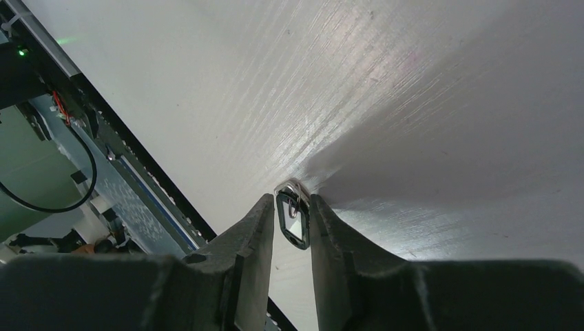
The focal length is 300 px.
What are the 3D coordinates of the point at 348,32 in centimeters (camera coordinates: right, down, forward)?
(1.7, -4.1, 9.1)

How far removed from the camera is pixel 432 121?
0.293 ft

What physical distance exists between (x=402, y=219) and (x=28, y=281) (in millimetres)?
115

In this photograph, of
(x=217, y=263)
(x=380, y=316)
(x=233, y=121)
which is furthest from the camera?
(x=233, y=121)

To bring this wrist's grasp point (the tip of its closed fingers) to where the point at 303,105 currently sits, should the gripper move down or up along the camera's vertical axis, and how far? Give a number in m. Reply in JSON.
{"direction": "up", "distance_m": 0.041}

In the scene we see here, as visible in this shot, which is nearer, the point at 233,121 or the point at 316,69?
the point at 316,69

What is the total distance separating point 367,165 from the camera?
0.382 feet

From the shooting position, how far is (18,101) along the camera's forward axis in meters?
0.340

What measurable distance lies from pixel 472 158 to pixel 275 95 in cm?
7.8

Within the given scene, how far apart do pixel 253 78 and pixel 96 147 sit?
39.9 centimetres

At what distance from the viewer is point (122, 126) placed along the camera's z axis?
32.5 cm

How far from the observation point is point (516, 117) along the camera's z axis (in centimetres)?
7.5

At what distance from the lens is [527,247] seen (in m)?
0.092

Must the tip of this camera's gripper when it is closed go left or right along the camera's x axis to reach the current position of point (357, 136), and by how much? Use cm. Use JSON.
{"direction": "right", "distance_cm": 2.5}

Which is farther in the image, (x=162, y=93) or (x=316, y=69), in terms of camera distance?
(x=162, y=93)

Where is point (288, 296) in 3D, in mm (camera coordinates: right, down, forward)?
(-5, 114, 258)

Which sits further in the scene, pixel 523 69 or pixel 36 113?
pixel 36 113

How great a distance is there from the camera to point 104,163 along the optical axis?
45.3cm

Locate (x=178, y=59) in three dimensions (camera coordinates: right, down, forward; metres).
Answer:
(-0.064, -0.058, 0.163)

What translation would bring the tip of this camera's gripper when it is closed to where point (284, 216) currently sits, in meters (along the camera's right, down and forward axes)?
(-0.004, 0.012, 0.024)

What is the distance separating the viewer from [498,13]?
66mm

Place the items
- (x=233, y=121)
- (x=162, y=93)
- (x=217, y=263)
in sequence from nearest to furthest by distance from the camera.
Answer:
(x=217, y=263), (x=233, y=121), (x=162, y=93)

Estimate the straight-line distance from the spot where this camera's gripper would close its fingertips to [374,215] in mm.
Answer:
42

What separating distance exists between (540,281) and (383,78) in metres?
0.072

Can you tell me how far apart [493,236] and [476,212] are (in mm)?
11

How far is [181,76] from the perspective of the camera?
0.171 metres
